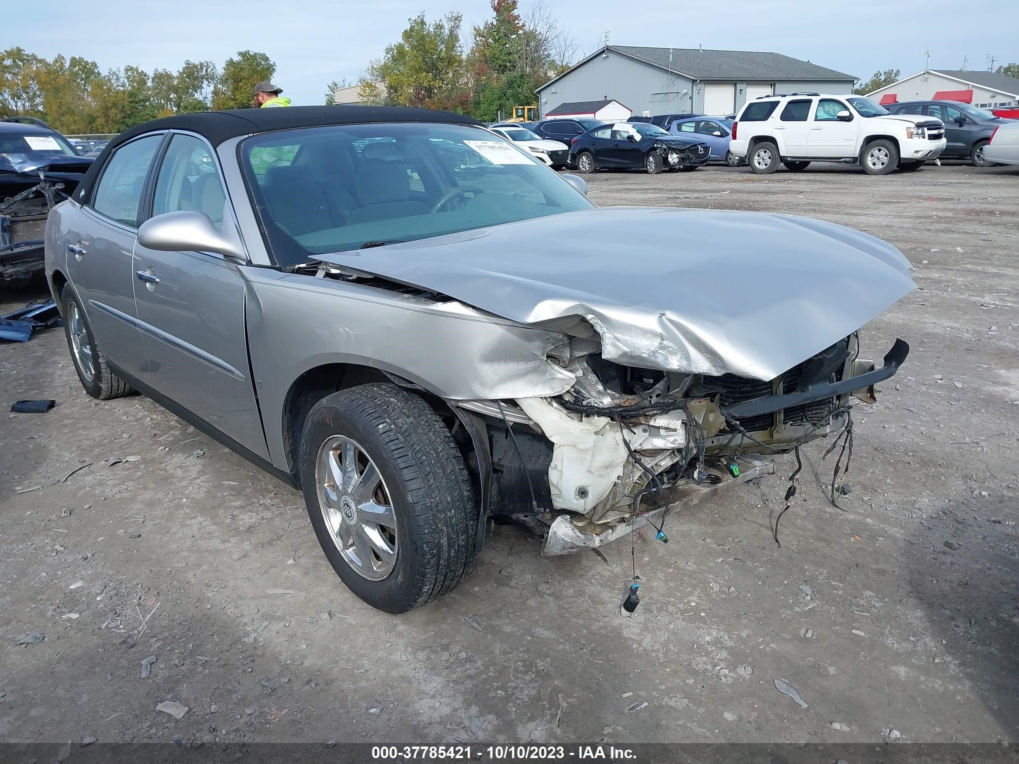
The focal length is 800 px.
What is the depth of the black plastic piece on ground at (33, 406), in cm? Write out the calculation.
Edges: (11, 406), (55, 406)
Actual size ≈ 28.7 cm
Size in the image = 55 − 11 = 44 px
Depth = focal length × actual size ÷ size in the image = 800 × 28.7 ÷ 44 = 521.8 cm
